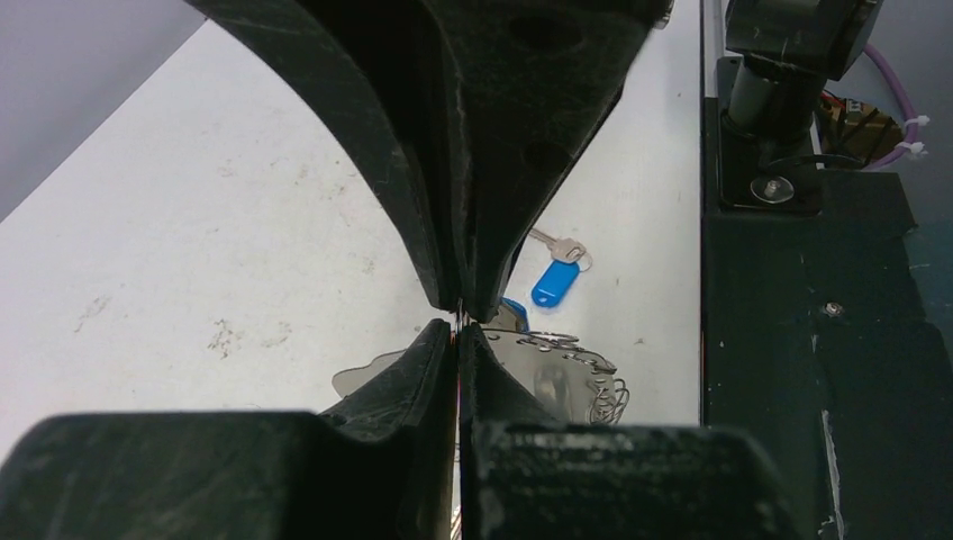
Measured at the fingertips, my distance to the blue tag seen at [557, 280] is 22 centimetres.
